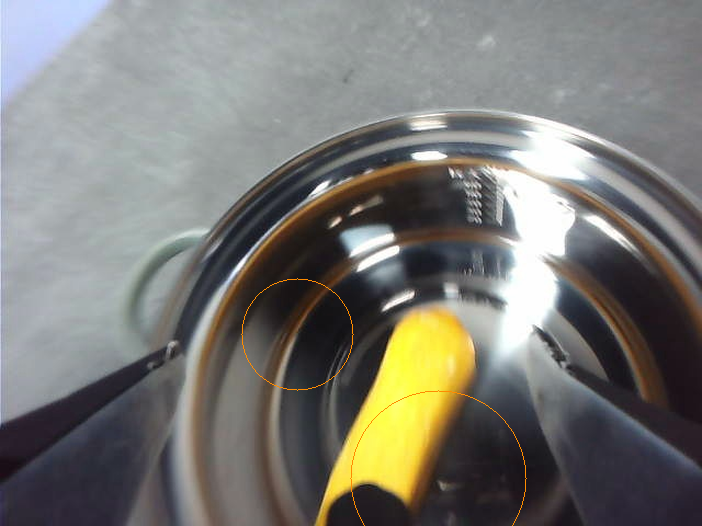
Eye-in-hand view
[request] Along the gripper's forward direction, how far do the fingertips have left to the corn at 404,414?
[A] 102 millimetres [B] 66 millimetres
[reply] B
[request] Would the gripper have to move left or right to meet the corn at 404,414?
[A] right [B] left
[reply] A
